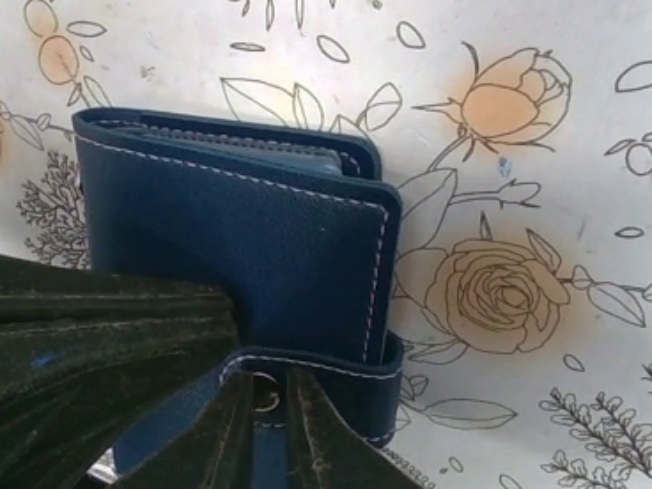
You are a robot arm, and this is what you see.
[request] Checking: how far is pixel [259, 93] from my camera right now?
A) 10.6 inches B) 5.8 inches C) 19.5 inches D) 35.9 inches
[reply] B
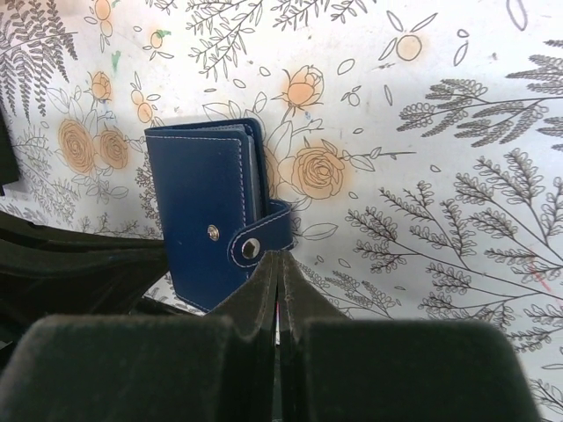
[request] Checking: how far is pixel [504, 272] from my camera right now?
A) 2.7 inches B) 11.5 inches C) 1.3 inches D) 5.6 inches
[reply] D
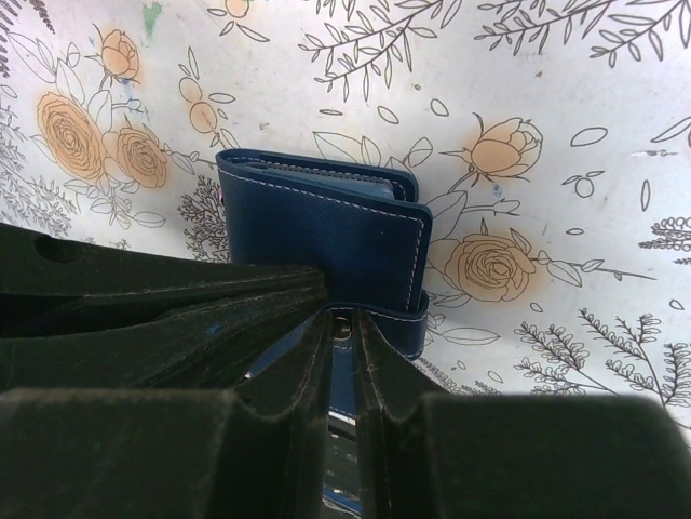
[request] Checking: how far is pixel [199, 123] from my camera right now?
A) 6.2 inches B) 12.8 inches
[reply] A
